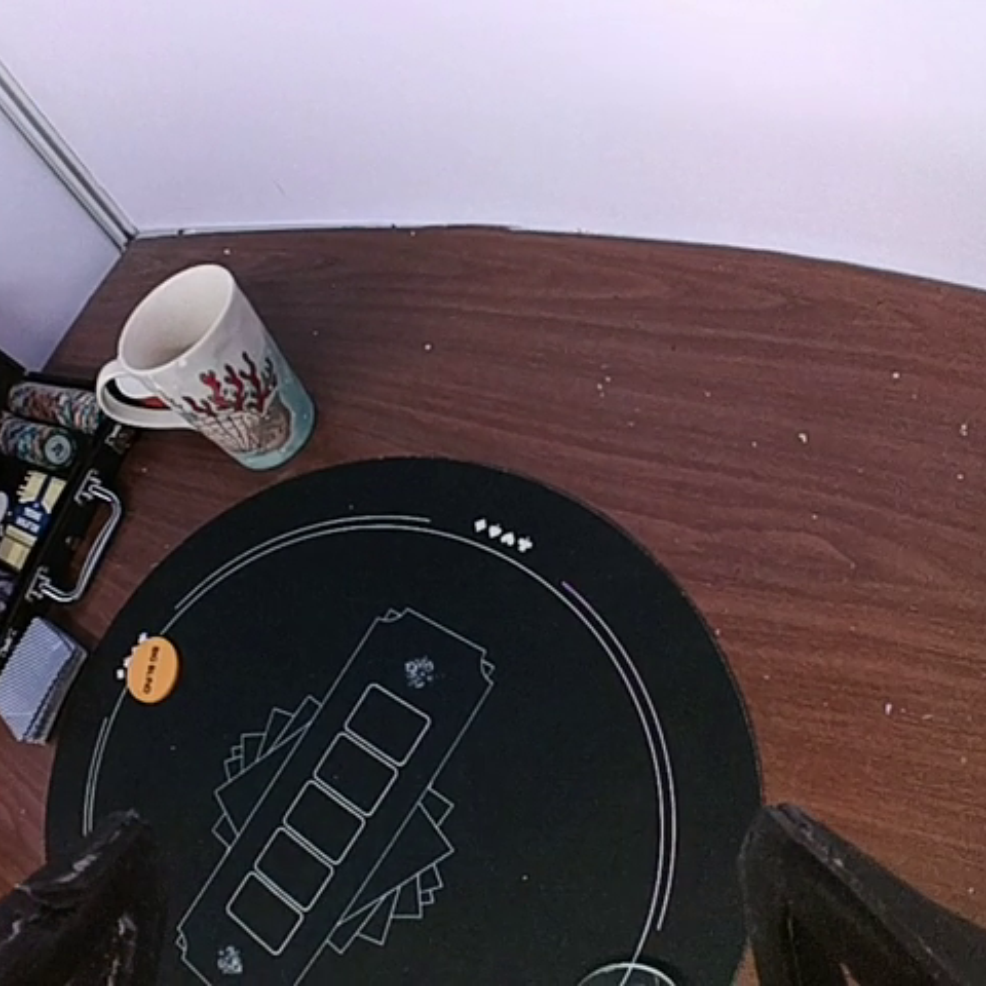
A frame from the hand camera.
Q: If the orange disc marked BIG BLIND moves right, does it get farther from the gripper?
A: nope
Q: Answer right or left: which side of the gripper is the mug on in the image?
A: left
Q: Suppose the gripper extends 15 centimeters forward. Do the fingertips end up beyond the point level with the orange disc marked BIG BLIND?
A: nope
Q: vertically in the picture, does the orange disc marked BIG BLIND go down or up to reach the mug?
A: up
